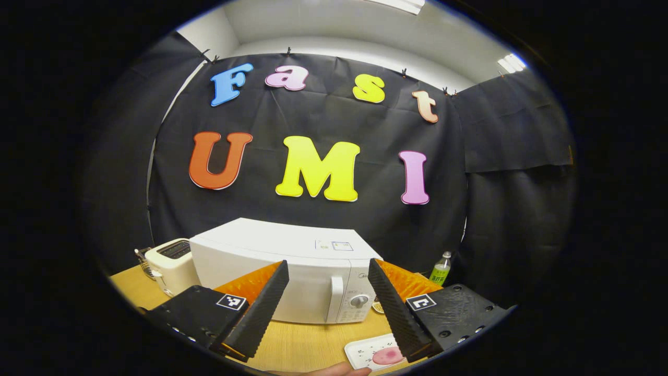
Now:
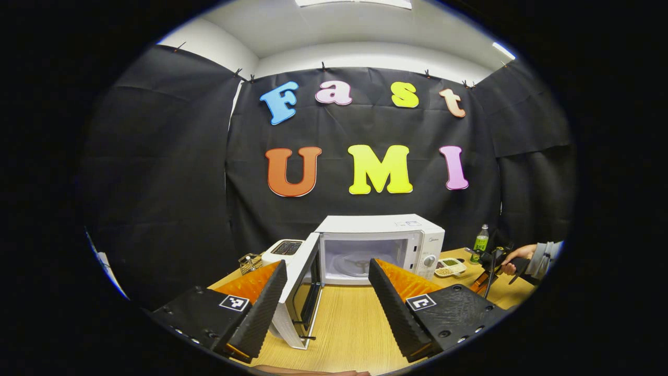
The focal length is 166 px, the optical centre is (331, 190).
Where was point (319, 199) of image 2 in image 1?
[242, 197]
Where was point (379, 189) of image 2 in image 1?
[313, 192]
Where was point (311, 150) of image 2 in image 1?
[241, 137]
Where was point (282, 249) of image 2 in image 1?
[175, 249]
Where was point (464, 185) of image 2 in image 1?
[424, 200]
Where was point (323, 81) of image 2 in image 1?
[281, 65]
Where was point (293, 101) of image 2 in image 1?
[241, 83]
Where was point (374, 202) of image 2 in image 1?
[306, 209]
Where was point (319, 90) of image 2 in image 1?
[272, 73]
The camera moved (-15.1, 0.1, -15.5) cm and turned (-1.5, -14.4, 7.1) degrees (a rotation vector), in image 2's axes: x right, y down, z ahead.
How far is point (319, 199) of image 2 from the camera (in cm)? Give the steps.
In image 1: (242, 197)
Lens distortion: too large to triangulate
Depth ≈ 82.3 cm
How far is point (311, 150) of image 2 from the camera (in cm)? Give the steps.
In image 1: (241, 137)
Lens distortion: too large to triangulate
Depth ≈ 84.0 cm
